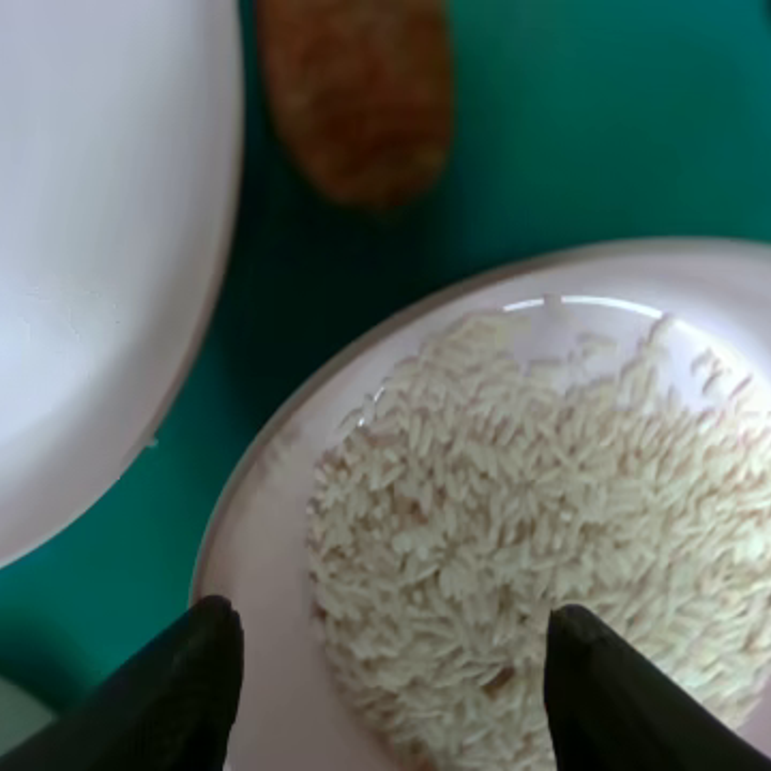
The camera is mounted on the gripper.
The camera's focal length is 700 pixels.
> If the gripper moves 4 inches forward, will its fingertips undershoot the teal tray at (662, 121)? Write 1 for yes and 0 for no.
0
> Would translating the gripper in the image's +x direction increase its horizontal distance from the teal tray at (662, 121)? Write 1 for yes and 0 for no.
0
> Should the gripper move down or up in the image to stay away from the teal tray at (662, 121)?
Down.
